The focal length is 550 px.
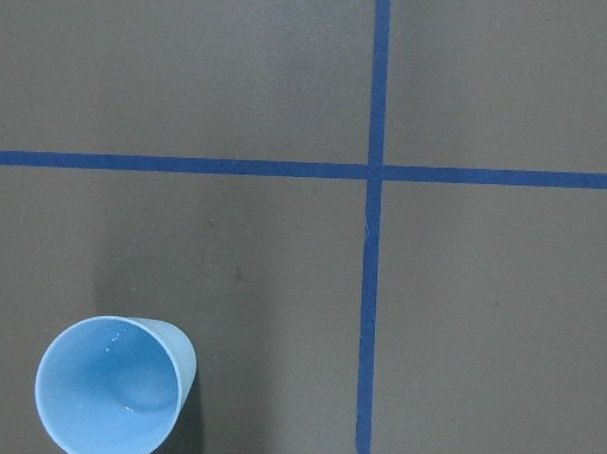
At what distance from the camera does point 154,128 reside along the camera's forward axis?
37.5 centimetres

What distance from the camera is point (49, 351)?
0.945 ft

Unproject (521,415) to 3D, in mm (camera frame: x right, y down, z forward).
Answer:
(143, 124, 359)

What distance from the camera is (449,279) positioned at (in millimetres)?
365

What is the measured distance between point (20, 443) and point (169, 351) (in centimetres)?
16.1

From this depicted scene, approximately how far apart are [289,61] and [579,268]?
23.7 cm

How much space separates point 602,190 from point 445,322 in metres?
0.136

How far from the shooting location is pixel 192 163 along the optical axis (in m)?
0.373

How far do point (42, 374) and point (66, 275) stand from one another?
0.314 feet

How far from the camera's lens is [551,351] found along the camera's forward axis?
0.361 metres

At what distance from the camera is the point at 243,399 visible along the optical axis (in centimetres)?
36.3

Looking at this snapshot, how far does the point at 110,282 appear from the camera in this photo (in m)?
0.369

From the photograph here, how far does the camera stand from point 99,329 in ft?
1.040

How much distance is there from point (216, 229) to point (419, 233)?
0.448 feet

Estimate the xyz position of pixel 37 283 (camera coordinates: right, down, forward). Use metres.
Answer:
(-0.181, 0.039, 0.370)

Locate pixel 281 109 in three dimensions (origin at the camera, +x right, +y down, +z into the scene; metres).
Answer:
(-0.015, -0.079, 0.374)

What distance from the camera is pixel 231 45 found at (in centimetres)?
37.8

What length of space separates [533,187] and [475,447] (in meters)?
0.176
